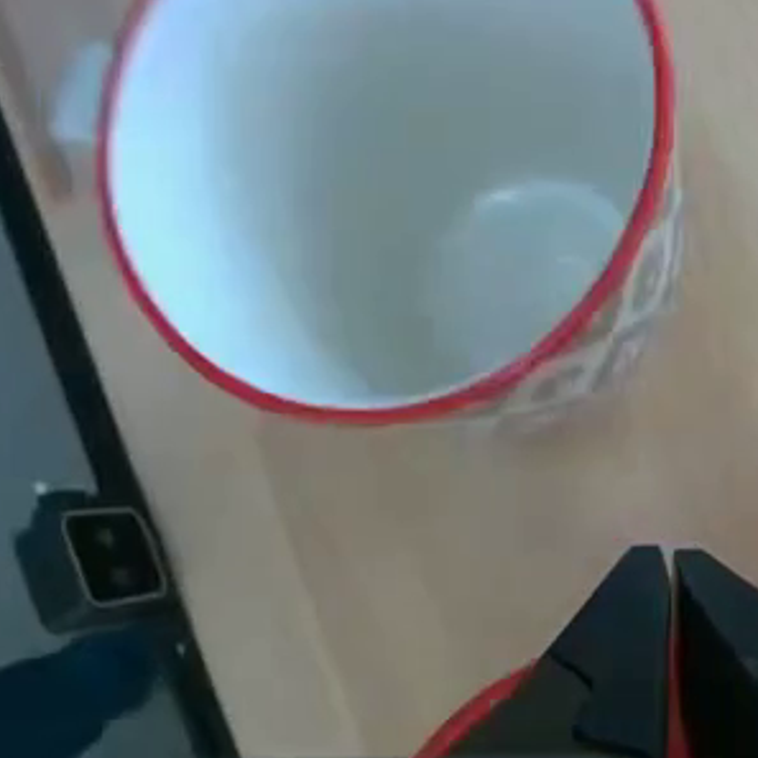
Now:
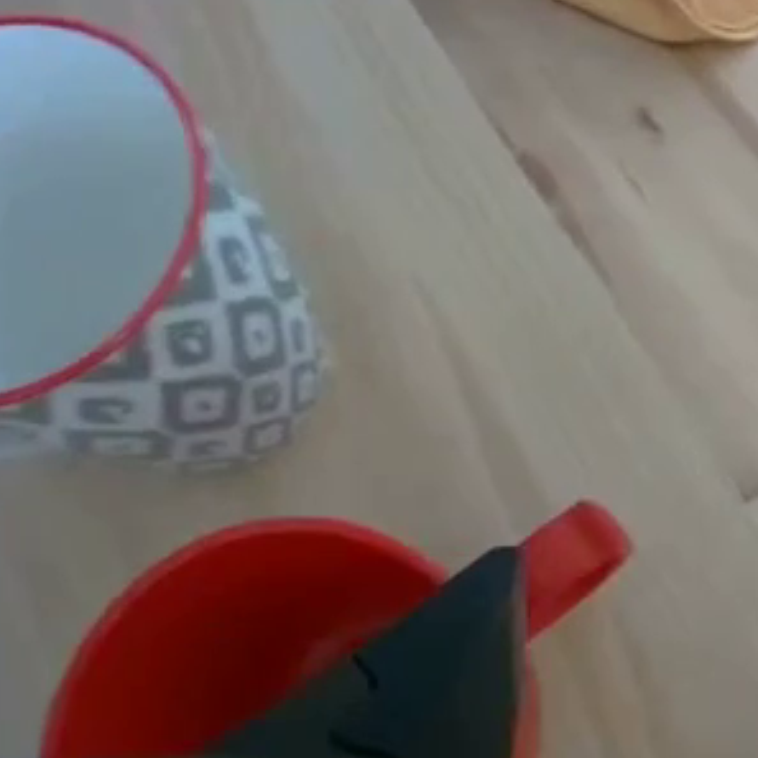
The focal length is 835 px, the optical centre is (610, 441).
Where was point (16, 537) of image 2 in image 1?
[254, 410]
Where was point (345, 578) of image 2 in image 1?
hidden
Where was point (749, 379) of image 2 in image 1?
out of view
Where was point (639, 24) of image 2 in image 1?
out of view
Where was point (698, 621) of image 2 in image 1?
out of view
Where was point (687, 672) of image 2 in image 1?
out of view
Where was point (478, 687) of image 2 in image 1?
on the gripper
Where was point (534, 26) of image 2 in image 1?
out of view
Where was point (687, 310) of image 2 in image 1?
out of view
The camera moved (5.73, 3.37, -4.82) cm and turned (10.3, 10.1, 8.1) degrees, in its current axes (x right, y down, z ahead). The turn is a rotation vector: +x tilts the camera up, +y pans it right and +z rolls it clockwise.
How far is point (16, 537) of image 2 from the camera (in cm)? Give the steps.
In image 1: (254, 410)
Lens distortion: too large to triangulate
Estimated depth ≈ 39.4 cm
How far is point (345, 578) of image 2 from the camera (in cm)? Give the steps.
In image 1: hidden, so can't triangulate
Estimated depth ≈ 18.0 cm
